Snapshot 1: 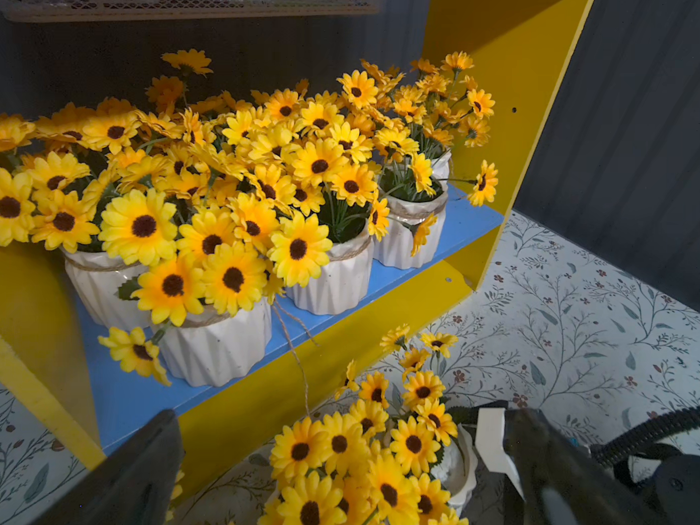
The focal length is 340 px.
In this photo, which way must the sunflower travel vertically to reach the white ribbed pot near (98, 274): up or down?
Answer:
Down
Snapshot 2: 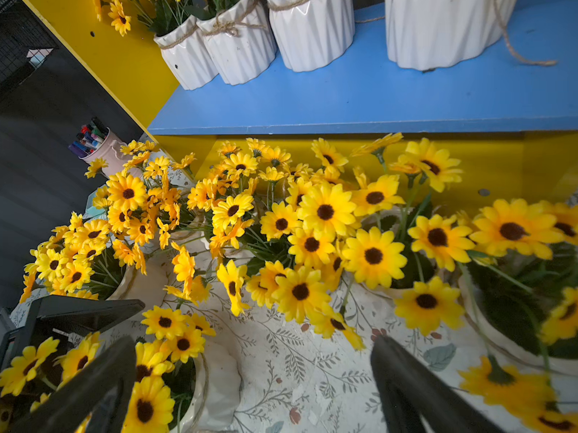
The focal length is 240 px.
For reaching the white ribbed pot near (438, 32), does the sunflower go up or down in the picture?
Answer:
Up
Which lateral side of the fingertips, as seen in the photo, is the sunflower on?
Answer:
Right
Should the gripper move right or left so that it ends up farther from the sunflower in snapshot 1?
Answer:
Right
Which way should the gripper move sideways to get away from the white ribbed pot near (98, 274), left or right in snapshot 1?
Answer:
Right
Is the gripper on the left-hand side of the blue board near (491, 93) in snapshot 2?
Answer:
Yes
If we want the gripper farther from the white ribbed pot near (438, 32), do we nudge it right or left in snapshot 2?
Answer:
Left
